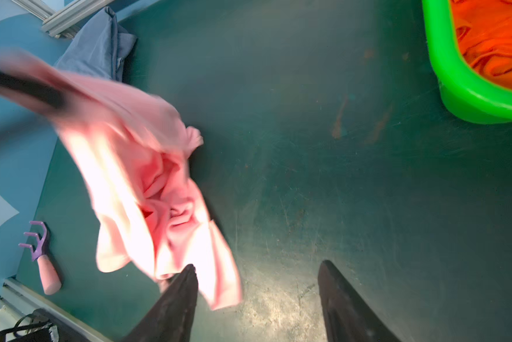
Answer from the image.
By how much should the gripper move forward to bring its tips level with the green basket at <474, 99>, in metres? 0.084 m from the fingertips.
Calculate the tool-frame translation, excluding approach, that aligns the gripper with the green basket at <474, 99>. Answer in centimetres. Go 16.4 cm to the right and 6.3 cm up.
